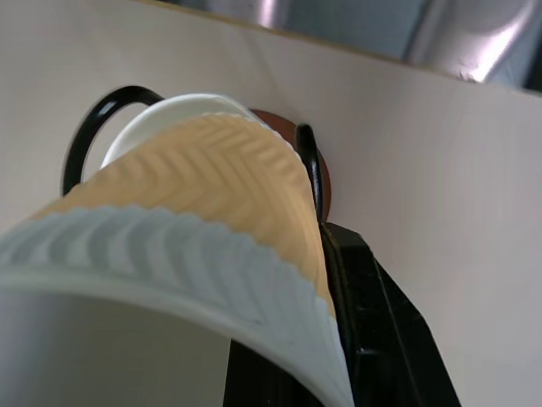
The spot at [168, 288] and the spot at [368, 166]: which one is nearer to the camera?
Should be the spot at [168, 288].
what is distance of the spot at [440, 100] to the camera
Roughly 9.7 inches from the viewpoint.
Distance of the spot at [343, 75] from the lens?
About 9.9 inches.
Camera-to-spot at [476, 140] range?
Approximately 9.7 inches.
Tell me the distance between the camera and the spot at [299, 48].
Somewhere near 9.9 inches.
